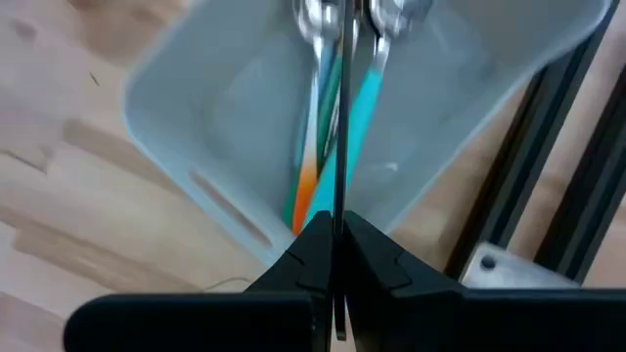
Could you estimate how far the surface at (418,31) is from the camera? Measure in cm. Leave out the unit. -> 21.2
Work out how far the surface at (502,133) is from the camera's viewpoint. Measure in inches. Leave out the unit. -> 8.6
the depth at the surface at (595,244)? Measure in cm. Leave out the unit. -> 20.1
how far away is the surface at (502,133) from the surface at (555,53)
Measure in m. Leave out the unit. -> 0.067
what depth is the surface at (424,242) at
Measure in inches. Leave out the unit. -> 8.7
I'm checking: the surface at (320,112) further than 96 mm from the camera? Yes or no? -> yes
